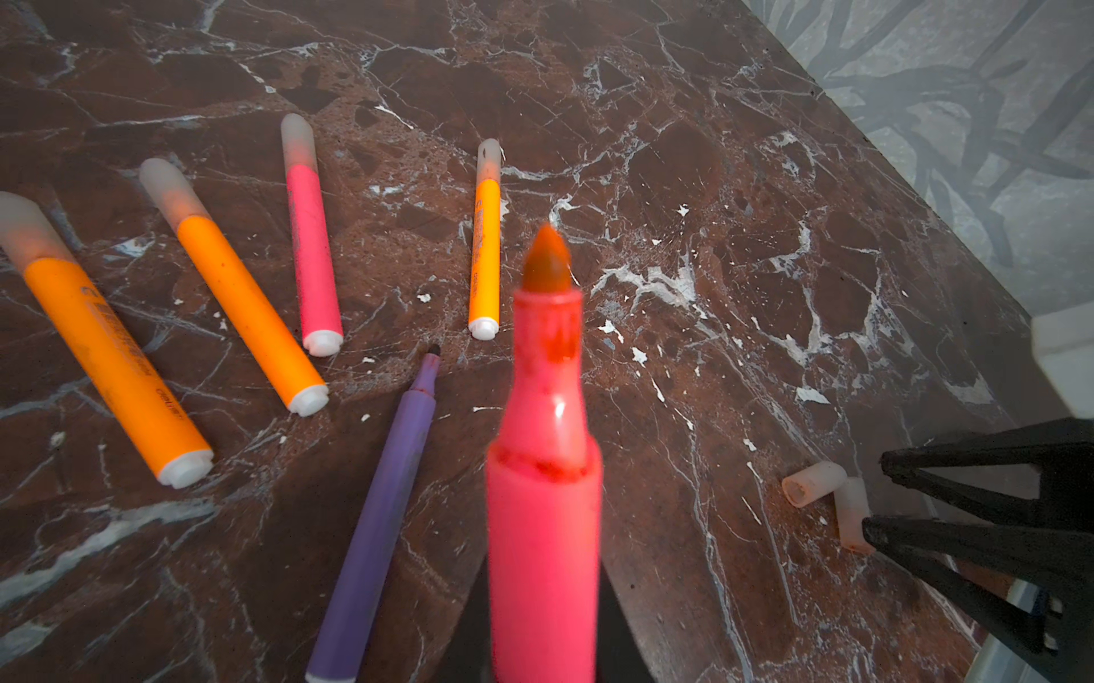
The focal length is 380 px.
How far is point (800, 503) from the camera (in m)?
0.215
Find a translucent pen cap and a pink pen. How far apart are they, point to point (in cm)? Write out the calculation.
Translucent pen cap: at (165, 183), depth ≈ 17.1 cm
Pink pen: at (321, 319), depth ≈ 16.6 cm
Offset in the image plane ≈ 9.2 cm
Depth offset = 17.1 - 16.6 = 0.5 cm
Distance = √(offset in the image plane² + depth offset²) = √(9.2² + 0.5²) = 9.2 cm
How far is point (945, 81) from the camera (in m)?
0.492
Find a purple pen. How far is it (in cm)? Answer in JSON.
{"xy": [355, 599], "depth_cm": 8.4}
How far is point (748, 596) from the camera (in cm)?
7.6
